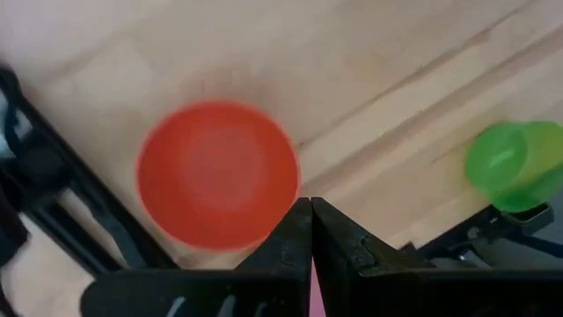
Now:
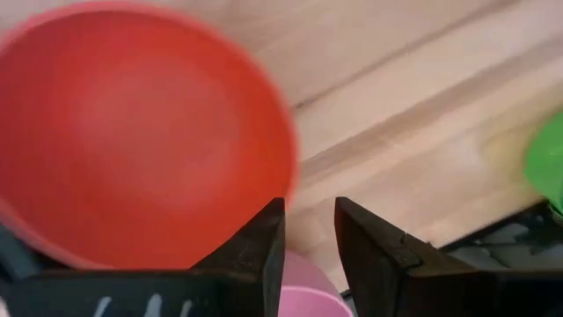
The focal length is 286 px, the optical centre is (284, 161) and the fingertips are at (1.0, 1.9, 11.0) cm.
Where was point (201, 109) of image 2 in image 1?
[241, 150]
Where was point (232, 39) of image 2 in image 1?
[258, 109]
